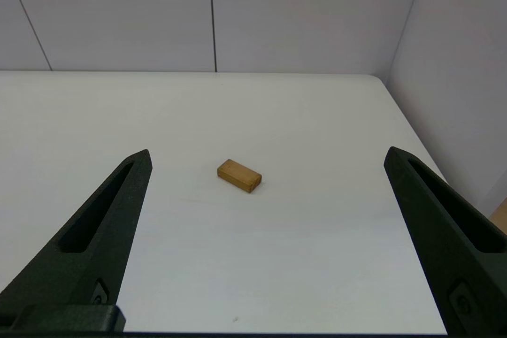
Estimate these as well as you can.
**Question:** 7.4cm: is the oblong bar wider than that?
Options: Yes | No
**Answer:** No

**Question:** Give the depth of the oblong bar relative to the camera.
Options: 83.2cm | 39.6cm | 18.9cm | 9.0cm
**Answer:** 39.6cm

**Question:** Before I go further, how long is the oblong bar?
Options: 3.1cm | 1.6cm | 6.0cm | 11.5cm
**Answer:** 6.0cm

